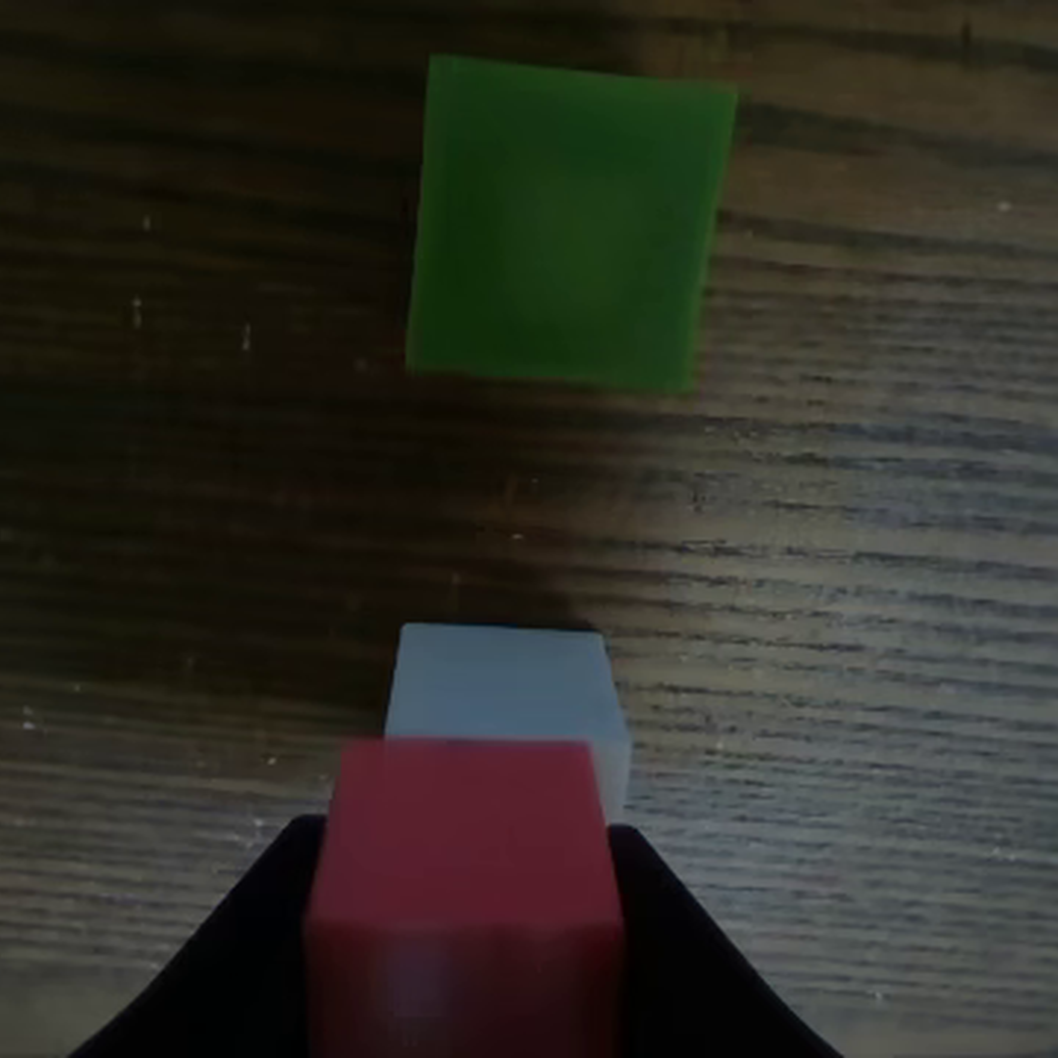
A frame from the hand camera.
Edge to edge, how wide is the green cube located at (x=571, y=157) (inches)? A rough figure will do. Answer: 1 in or so.
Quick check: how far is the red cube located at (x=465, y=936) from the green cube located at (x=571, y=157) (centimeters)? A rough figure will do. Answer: My estimate is 6 cm.
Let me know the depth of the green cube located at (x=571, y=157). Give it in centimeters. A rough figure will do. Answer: I'd estimate 8 cm.
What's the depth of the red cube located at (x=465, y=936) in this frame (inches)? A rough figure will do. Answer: The red cube located at (x=465, y=936) sits about 3 in away.
